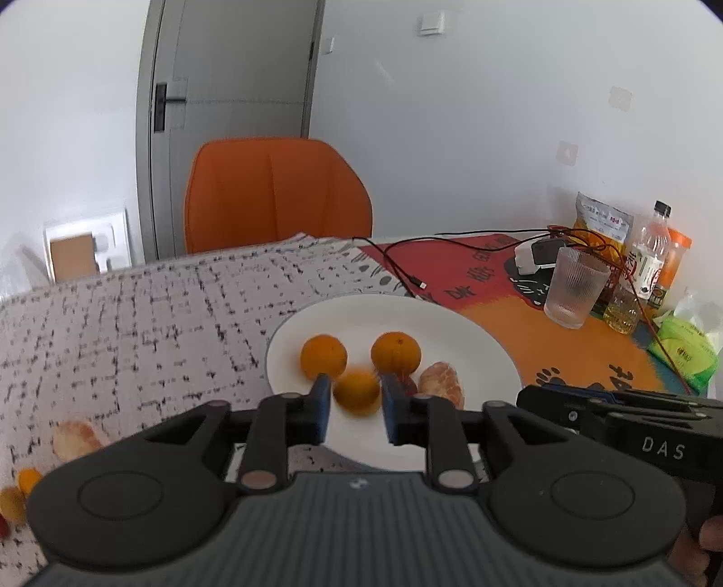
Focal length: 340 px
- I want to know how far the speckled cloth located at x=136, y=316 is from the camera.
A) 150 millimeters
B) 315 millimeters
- B
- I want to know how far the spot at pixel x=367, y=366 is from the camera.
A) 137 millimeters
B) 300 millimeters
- B
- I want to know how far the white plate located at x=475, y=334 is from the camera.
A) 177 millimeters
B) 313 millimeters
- B
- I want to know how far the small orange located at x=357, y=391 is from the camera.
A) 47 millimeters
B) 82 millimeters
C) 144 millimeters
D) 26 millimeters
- C
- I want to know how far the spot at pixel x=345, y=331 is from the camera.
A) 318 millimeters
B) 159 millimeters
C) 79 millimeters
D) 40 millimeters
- A
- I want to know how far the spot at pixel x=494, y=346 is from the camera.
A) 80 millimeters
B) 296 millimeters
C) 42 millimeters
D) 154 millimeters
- B
